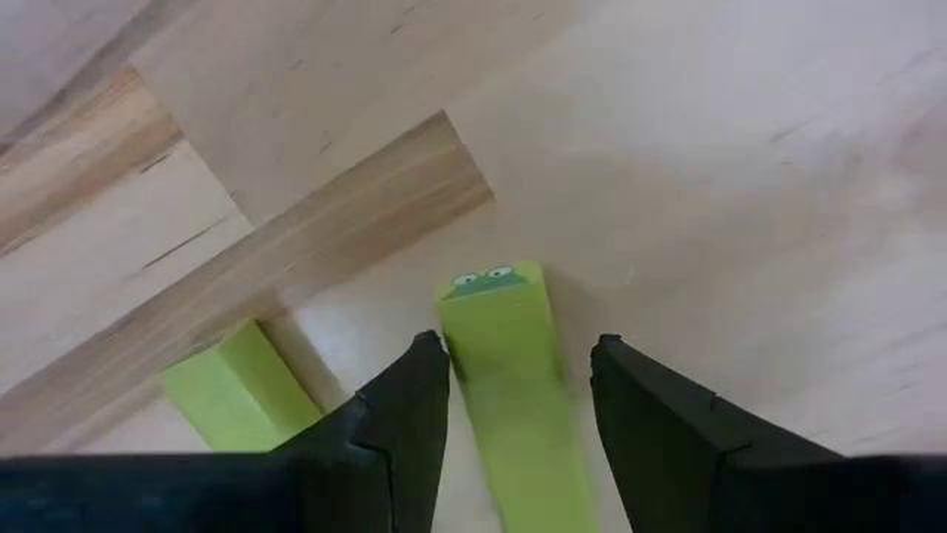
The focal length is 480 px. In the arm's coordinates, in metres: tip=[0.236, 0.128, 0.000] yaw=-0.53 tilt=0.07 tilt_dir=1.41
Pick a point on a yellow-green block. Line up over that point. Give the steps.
Yellow-green block: pixel (509, 387)
Spot straight below the gripper: (522, 354)
Gap right in the image ≈ -0.003 m
Gap up in the image ≈ -0.006 m
Image right, in the arm's axes = (cos(yaw), sin(yaw)) = (cos(-0.53), sin(-0.53)) = (0.863, -0.506)
Image up, in the arm's axes = (-sin(yaw), cos(yaw)) = (0.506, 0.863)
Move = gap right × image right + gap up × image up = -0.003 × (0.863, -0.506) + (-0.006) × (0.506, 0.863) = (-0.006, -0.004) m
Goal = tip + move = (0.236, 0.128) + (-0.006, -0.004) = (0.230, 0.124) m
Distance to move = √((-0.006)² + (-0.004)²) = 0.007 m
Already lined up (within 0.02 m)? 0.007 < 0.02, so yes
